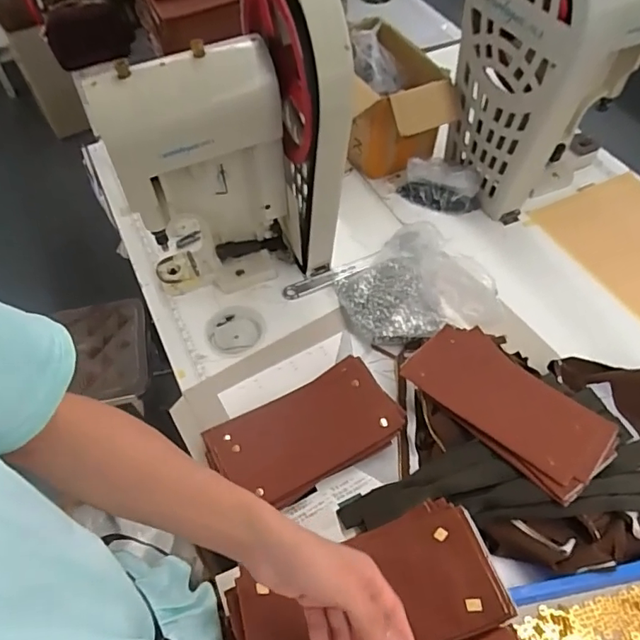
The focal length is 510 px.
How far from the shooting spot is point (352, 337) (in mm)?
857

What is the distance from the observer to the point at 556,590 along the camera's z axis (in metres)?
0.603

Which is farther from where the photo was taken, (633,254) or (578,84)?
(633,254)

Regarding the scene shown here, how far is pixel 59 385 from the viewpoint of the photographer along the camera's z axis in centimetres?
37.0

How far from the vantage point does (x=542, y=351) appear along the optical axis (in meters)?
0.794

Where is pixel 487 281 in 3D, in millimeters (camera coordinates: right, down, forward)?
(246, -53, 777)

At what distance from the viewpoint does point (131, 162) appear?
0.688 meters

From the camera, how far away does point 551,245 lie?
979 millimetres

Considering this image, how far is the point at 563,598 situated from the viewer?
61.3cm

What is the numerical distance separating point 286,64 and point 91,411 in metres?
0.582

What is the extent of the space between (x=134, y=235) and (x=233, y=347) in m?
0.338

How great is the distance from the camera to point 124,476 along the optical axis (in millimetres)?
403

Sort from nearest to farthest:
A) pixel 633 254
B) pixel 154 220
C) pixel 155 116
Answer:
pixel 155 116 → pixel 154 220 → pixel 633 254

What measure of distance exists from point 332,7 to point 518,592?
0.768 metres

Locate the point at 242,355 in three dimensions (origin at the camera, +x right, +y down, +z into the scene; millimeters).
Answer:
(-134, 63, 855)

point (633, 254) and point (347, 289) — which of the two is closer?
point (347, 289)

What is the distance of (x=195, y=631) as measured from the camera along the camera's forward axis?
47.5 centimetres

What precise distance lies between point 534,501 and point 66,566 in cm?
55.4

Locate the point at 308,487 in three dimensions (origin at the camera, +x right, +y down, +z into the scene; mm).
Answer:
(-17, 236, 696)

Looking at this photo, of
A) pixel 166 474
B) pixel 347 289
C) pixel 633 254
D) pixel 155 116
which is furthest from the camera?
pixel 633 254

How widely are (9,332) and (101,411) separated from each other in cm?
12.8

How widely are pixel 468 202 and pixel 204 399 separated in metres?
0.631

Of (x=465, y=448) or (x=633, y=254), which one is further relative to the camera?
(x=633, y=254)
